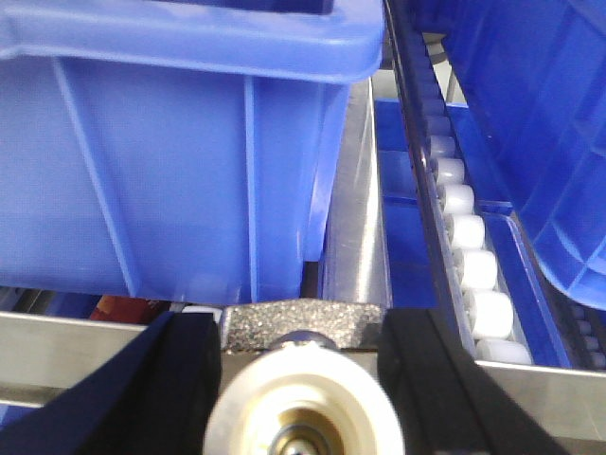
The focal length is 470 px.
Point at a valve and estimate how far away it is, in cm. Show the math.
Location: (301, 403)
Edge pixels: (222, 392), (383, 392)
Size in the image = 383 − 222 = 161 px
Actual size ≈ 3.1 cm
Depth = focal length × actual size / size in the image = 470 × 3.1 / 161 = 9.0 cm
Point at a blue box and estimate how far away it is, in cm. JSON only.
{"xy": [181, 161], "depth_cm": 20.5}
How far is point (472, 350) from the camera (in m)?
0.27
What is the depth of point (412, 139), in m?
0.46
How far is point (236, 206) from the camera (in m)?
0.22
